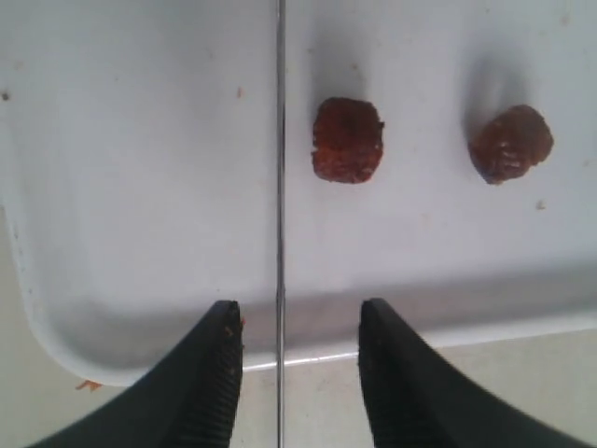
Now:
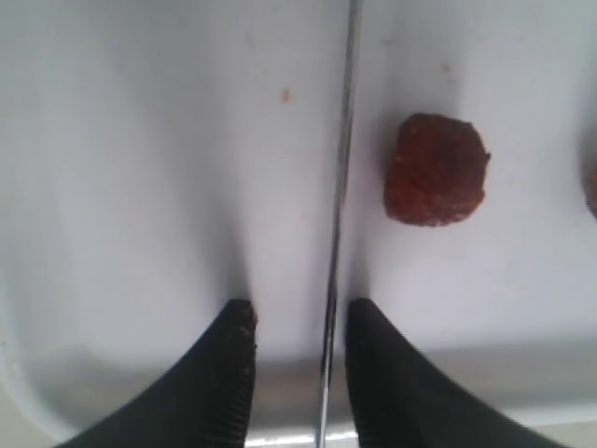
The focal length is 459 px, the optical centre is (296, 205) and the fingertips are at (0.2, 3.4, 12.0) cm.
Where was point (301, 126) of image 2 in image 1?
[251, 114]
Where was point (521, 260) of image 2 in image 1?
[428, 213]
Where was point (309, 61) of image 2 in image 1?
[253, 65]
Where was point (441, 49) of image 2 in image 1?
[349, 53]
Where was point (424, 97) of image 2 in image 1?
[340, 89]
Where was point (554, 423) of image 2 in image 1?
[464, 343]
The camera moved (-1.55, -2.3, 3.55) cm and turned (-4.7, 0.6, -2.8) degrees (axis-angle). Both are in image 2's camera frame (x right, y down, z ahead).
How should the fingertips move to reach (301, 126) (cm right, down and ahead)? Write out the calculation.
Match in image 1: (251, 114)
Lens distortion: small
Without the rotation = (251, 114) rotated by (4.7, -0.6, 2.8) degrees = (251, 72)
Parallax in y = 72 - 126 = -54 px
Pixels from centre = 72 - 205 = -133 px
Depth = (focal length * move down - pixels from centre * move ahead) / parallax = (459 * (-2.3) - (-133) * 3.55) / (-54) = (-1055.7 - (-472.15)) / (-54) = -583.55 / (-54) = 10.8 cm
Right of the camera = (x - centre x) * depth / focal length = (301 - 296) * 10.8 / 459 = 0.1 cm
Down from the camera = (y - centre y) * depth / focal length = (126 - 205) * 10.8 / 459 = -1.9 cm
From the fingertips = (right, down, depth) - fingertips = (0.1, -1.9, 10.8) - (0.2, 3.4, 12.0) = (-0.1, -5.3, -1.2) cm
Would the fingertips close on that exact spot? no
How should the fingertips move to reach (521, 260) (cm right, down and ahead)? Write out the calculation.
Match in image 1: (428, 213)
Lens distortion: small
Without the rotation = (428, 213) rotated by (4.7, -0.6, 2.8) degrees = (423, 182)
Parallax in x = 423 - 521 = -98 px
Pixels from centre = 423 - 296 = 127 px
Depth = (focal length * move right - pixels from centre * move ahead) / parallax = (459 * (-1.55) - 127 * 3.55) / (-98) = (-711.45 - 450.85) / (-98) = -1162.3 / (-98) = 11.9 cm
Right of the camera = (x - centre x) * depth / focal length = (521 - 296) * 11.9 / 459 = 5.8 cm
Down from the camera = (y - centre y) * depth / focal length = (260 - 205) * 11.9 / 459 = 1.4 cm
From the fingertips = (right, down, depth) - fingertips = (5.8, 1.4, 11.9) - (0.2, 3.4, 12.0) = (5.6, -2.0, -0.1) cm
Would the fingertips close on that exact spot? no
